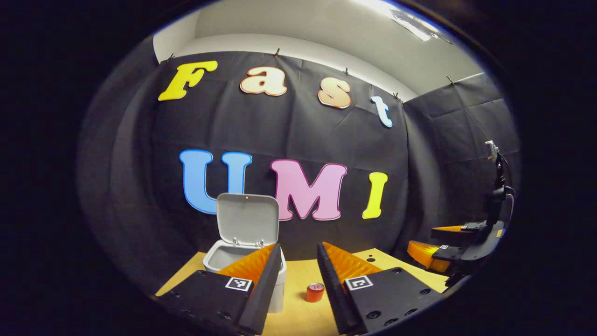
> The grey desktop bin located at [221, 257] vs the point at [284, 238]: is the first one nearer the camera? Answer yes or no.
yes
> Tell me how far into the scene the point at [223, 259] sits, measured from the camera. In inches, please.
14.9 in
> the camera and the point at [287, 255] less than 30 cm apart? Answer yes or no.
no
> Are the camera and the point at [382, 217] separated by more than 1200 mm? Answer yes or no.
no
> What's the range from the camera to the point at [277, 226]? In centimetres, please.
45.9 cm
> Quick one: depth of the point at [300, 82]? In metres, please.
0.655 m
